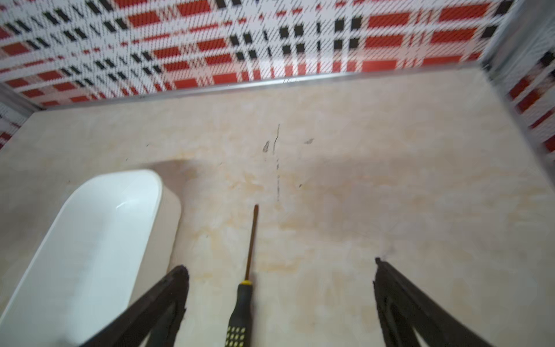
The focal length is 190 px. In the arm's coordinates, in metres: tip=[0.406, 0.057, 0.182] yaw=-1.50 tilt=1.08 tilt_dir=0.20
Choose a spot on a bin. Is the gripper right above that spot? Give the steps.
Bin: pixel (99, 228)
Spot straight below the gripper: (310, 301)
Gap right in the picture: about -0.320 m
Gap up in the picture: about 0.090 m
Picture right, in the arm's axes = (cos(yaw), sin(yaw)) = (cos(-1.50), sin(-1.50)) = (0.071, -0.997)
Picture up, in the arm's axes = (-sin(yaw), cos(yaw)) = (0.997, 0.071)
Move = gap right * picture right + gap up * picture up = -0.320 * (0.071, -0.997) + 0.090 * (0.997, 0.071) = (0.067, 0.325) m
Target = tip + move = (0.406, 0.057) + (0.067, 0.325) = (0.473, 0.382) m
Length of the move = sqrt(0.067^2 + 0.325^2) = 0.332 m
Lined up (within 0.02 m)? 0.332 >= 0.02, so no
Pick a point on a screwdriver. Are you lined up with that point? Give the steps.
Screwdriver: pixel (240, 312)
Spot straight below the gripper: (310, 301)
Gap right in the picture: about -0.079 m
Gap up in the picture: about -0.010 m
Picture right, in the arm's axes = (cos(yaw), sin(yaw)) = (cos(-1.50), sin(-1.50)) = (0.071, -0.997)
Picture up, in the arm's axes = (-sin(yaw), cos(yaw)) = (0.997, 0.071)
Move = gap right * picture right + gap up * picture up = -0.079 * (0.071, -0.997) + (-0.010) * (0.997, 0.071) = (-0.016, 0.078) m
Target = tip + move = (0.406, 0.057) + (-0.016, 0.078) = (0.390, 0.135) m
Length of the move = sqrt((-0.016)^2 + 0.078^2) = 0.080 m
Lined up (within 0.02 m)? 0.080 >= 0.02, so no
